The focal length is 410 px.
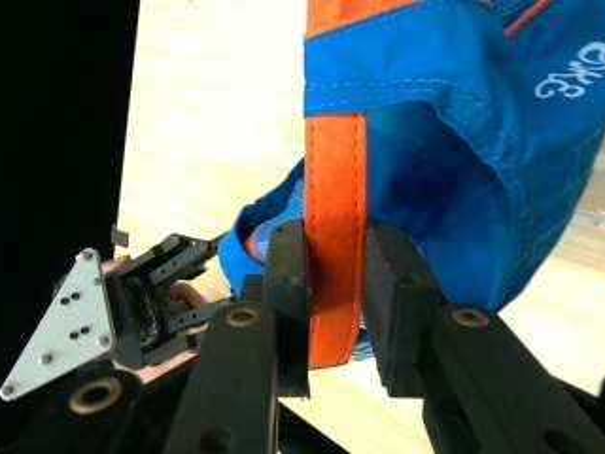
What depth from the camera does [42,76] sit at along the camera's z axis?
892mm

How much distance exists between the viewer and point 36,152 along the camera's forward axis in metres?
0.944

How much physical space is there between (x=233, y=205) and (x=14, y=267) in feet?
2.910

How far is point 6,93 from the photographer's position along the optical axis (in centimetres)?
86.1

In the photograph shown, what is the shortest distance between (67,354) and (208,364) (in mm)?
215

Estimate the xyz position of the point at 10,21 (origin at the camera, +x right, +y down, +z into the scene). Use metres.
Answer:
(-0.595, -0.418, 0.823)

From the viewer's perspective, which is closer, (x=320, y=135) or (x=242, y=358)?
(x=242, y=358)

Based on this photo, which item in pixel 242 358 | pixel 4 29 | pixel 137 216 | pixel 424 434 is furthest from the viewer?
pixel 4 29

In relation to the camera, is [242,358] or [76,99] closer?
[242,358]

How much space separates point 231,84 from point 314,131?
1.157ft

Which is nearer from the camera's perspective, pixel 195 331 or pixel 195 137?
pixel 195 331

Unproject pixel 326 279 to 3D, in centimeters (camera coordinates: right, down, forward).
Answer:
(0.6, 1.4, 10.8)

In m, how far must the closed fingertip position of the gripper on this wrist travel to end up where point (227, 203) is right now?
0.337

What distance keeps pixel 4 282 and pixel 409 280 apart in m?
1.223

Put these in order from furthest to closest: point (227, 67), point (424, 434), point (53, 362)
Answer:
point (227, 67) > point (424, 434) > point (53, 362)

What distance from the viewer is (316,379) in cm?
37.9

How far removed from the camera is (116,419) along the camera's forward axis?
53mm

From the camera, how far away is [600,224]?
23.9cm

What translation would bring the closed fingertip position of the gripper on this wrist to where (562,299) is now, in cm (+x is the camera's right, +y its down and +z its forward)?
(15.2, 3.8, 14.1)

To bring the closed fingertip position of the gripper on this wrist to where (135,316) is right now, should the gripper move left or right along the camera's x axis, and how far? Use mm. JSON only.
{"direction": "left", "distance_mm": 121}

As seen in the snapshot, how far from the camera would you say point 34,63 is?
873 mm

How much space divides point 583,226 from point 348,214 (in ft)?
0.692

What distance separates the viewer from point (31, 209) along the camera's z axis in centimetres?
98.8

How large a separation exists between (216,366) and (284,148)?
0.336 meters

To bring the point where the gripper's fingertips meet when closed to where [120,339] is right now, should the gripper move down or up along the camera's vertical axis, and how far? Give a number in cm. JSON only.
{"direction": "down", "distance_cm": 6.4}

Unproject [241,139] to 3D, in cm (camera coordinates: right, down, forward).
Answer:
(-6.3, -8.9, 41.7)

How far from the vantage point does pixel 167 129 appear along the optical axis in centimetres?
49.0
